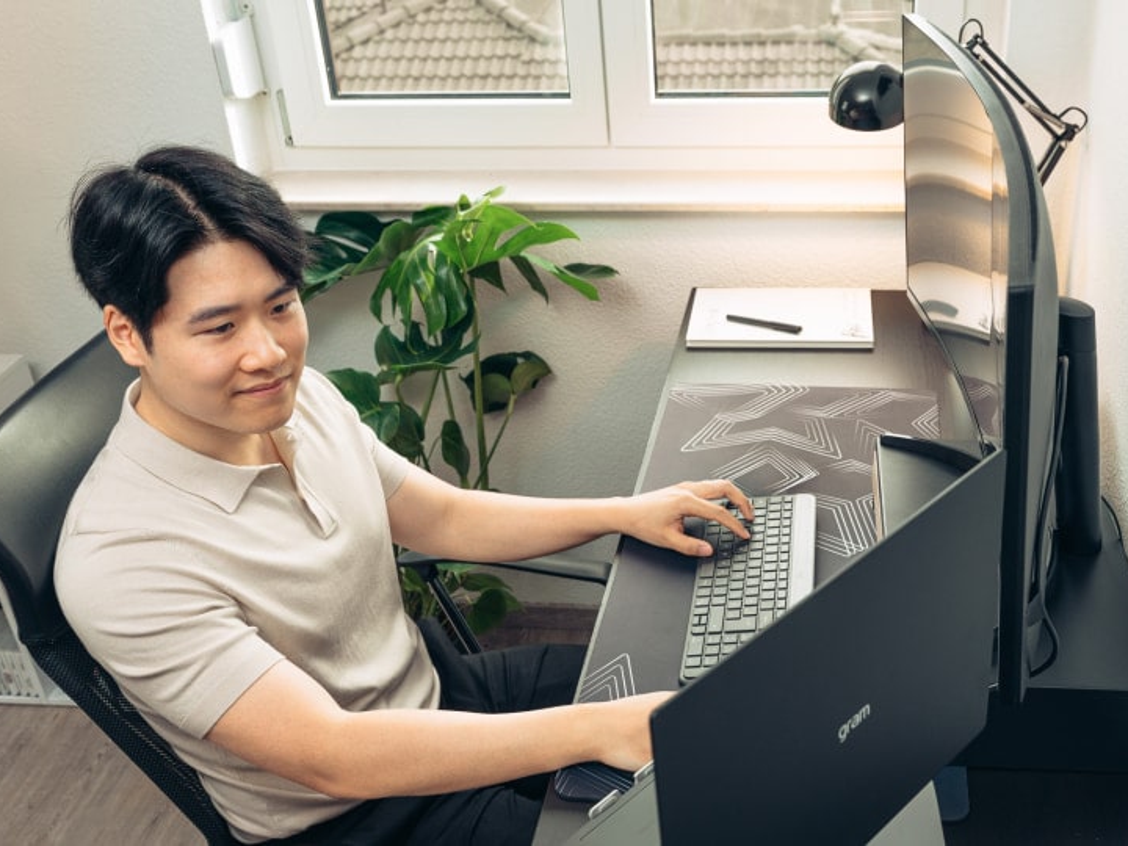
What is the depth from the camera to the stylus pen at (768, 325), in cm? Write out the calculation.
Edge pixels: (725, 315), (801, 331)
Physical size across the line of sight: about 12.5 cm
Size in the image = sqrt((801 - 725)^2 + (331 - 315)^2) = 78 px
Focal length: about 1260 px
Distance from the camera = focal length * physical size / size in the image = 1260 * 12.5 / 78 = 201.9 cm
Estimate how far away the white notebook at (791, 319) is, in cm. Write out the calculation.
Edge pixels: (686, 320), (873, 320)
Physical size across the line of sight: about 30.6 cm
Size in the image = 873 - 686 = 187 px
Distance from the camera = focal length * physical size / size in the image = 1260 * 30.6 / 187 = 206.2 cm
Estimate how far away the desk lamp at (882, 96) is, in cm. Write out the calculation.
Edge pixels: (849, 67), (1081, 132)
Physical size across the line of sight: about 33.8 cm
Size in the image = sqrt((1081 - 849)^2 + (132 - 67)^2) = 241 px
Distance from the camera = focal length * physical size / size in the image = 1260 * 33.8 / 241 = 176.7 cm
